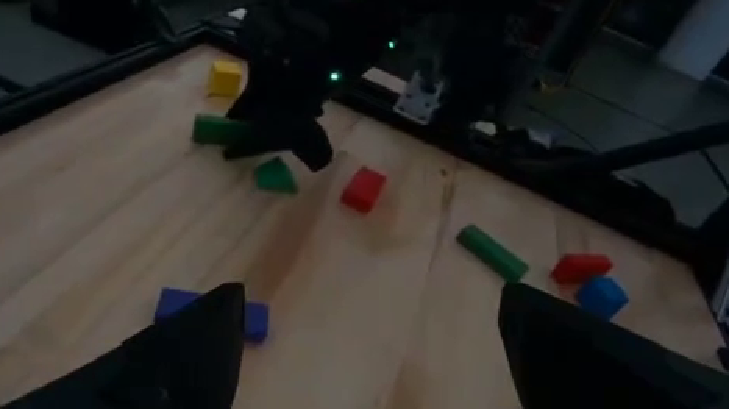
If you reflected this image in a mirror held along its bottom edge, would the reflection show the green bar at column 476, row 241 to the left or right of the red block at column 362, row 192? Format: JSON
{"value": "right"}
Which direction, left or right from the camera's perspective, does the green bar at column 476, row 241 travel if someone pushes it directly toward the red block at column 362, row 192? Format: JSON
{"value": "left"}
